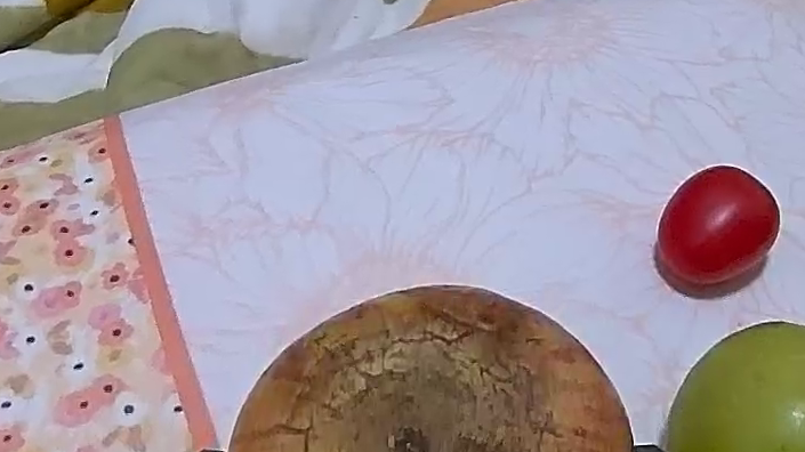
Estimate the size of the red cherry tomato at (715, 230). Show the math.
Real size ~ 2.9 cm
Edges: (676, 191), (752, 267)
Apparent size = sqrt((752 - 676)**2 + (267 - 191)**2) = 107 px
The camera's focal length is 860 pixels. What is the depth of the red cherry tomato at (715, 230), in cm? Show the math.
Depth = focal length * real size / apparent size = 860 * 2.9 / 107 = 23.3 cm
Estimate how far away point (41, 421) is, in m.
0.190
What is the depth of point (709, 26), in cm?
29.8
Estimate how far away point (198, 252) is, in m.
0.224
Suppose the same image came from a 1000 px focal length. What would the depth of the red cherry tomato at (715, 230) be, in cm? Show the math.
Depth = focal length * real size / apparent size = 1000 * 2.9 / 107 = 27.1 cm
